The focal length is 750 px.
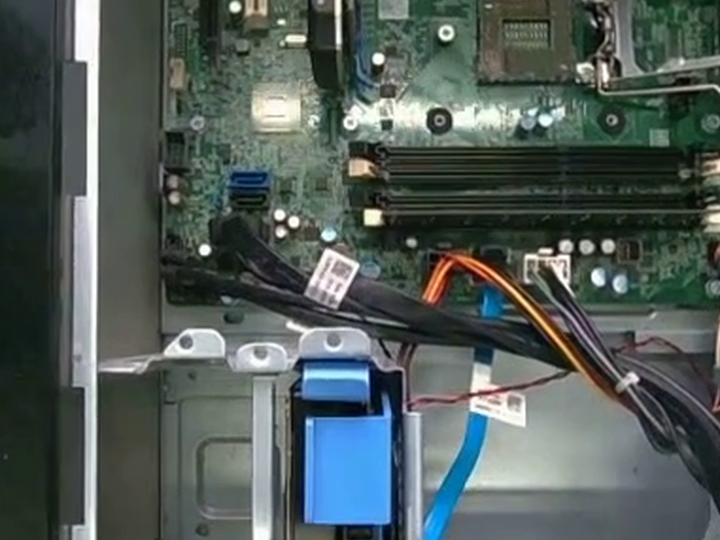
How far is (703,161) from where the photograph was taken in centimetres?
32.1

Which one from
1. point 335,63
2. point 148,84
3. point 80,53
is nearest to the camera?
point 80,53

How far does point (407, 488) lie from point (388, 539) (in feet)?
0.045

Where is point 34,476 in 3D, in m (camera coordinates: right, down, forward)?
(-0.073, 0.047, 0.165)

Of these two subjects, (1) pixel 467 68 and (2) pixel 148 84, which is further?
(1) pixel 467 68

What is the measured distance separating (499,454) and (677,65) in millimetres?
185

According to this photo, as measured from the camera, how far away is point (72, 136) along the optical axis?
17.6cm

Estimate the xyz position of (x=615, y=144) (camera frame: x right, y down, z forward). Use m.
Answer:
(0.112, -0.055, 0.336)

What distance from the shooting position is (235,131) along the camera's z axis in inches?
13.10

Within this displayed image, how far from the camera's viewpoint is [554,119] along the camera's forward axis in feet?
1.103

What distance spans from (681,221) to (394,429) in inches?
7.72

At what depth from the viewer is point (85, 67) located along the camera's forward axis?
0.585ft

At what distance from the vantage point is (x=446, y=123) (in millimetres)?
335

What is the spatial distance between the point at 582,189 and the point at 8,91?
0.233 m

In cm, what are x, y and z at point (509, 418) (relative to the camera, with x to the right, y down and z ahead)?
(5.6, 5.6, 28.1)

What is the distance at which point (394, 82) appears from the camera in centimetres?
33.6

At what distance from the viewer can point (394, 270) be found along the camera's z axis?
0.328m

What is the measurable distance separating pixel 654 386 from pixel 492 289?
0.225ft

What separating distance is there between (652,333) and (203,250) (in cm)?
20.1

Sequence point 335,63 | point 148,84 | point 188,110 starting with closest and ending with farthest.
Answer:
point 335,63
point 148,84
point 188,110

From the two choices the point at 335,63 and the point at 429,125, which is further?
the point at 429,125

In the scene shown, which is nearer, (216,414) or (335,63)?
(335,63)

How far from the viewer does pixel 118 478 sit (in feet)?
0.879
